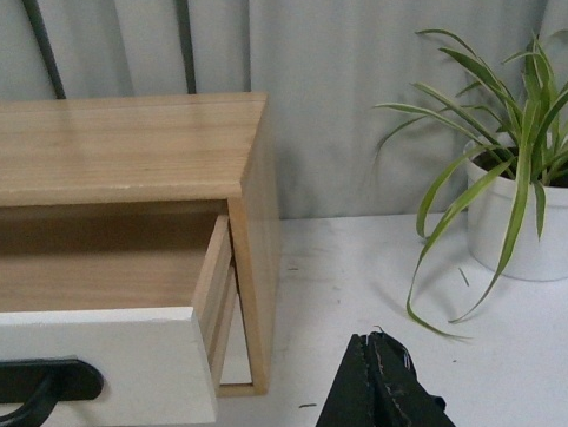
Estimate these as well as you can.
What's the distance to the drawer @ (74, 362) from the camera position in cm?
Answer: 21.8 cm
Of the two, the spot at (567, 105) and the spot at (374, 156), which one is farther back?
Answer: the spot at (374, 156)
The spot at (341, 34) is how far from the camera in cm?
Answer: 54.3 cm
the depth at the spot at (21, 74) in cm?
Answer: 56.4 cm
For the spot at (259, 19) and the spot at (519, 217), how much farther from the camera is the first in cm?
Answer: 9.9 cm
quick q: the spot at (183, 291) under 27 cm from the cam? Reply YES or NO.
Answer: NO
